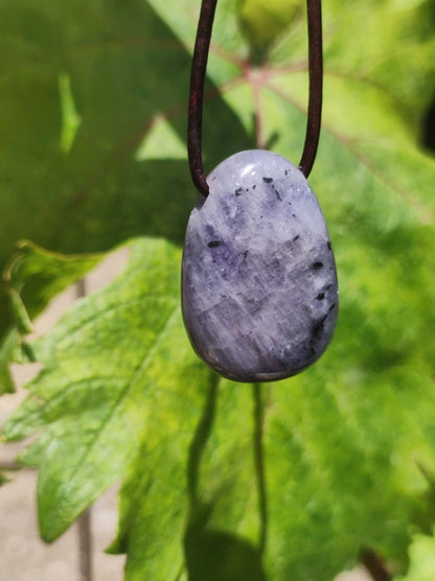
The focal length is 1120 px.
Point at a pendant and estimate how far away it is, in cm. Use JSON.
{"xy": [257, 271], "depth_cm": 13.9}
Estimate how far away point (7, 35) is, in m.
0.183
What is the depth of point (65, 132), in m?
0.186
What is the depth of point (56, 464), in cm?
18.1
